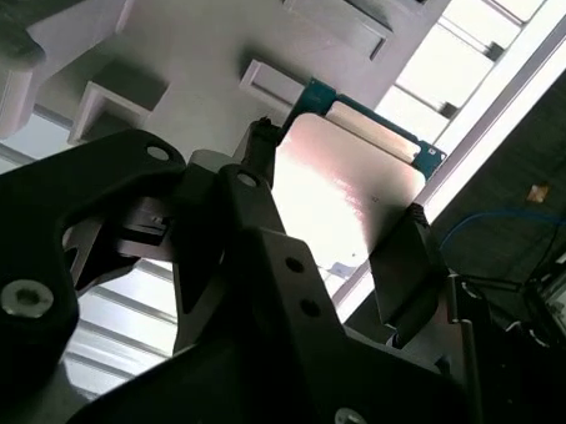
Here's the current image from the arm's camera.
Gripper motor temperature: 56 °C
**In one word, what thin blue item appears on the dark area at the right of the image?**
Cable

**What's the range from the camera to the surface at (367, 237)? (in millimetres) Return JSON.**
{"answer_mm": 157}

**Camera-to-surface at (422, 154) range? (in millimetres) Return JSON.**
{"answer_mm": 155}

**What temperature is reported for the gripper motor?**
56 °C

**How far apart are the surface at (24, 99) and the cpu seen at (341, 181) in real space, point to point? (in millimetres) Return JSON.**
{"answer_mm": 95}

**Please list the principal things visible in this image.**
A black mechanical gripper, a shiny square metal-topped component with a teal edge, a pale grey moulded structure, and a thin blue cable are visible.

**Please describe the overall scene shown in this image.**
A black jointed gripper extends into the view with a shiny, square metal-topped component between its jaws. Behind it is a pale grey moulded structure with recesses and brightly lit slats. The area to the right is dark, with a thin blue cable visible.

